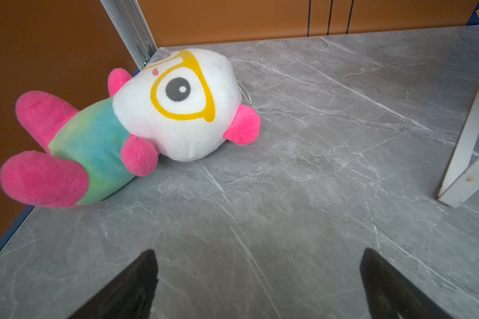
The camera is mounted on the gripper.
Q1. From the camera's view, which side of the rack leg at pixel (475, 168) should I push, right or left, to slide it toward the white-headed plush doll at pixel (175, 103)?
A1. Right.

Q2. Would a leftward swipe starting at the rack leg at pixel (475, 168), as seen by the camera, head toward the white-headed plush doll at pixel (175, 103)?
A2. Yes.

